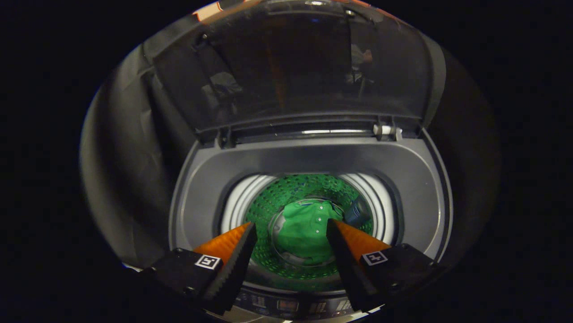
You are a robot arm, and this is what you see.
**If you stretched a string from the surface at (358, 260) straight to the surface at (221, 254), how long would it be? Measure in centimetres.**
9.9 centimetres

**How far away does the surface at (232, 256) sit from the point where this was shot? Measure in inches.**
3.0 inches

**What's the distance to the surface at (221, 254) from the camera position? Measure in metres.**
0.077 metres

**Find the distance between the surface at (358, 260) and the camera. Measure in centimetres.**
6.7 centimetres

